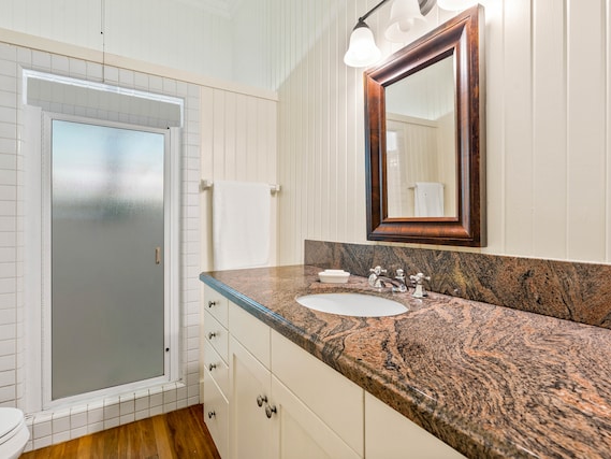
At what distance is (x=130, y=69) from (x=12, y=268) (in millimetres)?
1234

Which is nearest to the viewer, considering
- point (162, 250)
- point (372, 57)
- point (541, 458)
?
point (541, 458)

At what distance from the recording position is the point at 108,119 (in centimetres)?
188

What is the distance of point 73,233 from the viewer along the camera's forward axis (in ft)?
5.85

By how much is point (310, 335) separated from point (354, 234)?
91 cm

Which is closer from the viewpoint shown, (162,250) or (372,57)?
(372,57)

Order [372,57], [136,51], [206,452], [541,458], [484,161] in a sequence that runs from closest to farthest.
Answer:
[541,458] < [484,161] < [372,57] < [206,452] < [136,51]

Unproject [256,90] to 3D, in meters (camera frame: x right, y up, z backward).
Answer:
(-0.34, 0.96, -2.24)

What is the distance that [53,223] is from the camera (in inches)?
68.7

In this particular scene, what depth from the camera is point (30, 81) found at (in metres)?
1.71

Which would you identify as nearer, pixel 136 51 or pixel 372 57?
pixel 372 57

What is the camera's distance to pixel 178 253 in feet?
6.70

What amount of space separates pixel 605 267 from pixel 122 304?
2.15 meters

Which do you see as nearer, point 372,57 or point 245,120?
point 372,57

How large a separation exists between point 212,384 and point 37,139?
1.57 meters

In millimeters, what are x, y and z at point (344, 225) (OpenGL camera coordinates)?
(197, 22, -1640)

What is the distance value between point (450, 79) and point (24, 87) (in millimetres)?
2042

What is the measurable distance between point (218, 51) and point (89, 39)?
1.00 m

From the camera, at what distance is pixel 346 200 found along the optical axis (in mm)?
1619

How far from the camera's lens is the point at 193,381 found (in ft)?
6.66

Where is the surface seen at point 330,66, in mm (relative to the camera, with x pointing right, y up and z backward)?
(133, 874, -1722)

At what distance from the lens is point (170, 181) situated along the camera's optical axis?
2.03m

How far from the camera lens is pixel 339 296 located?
125 cm
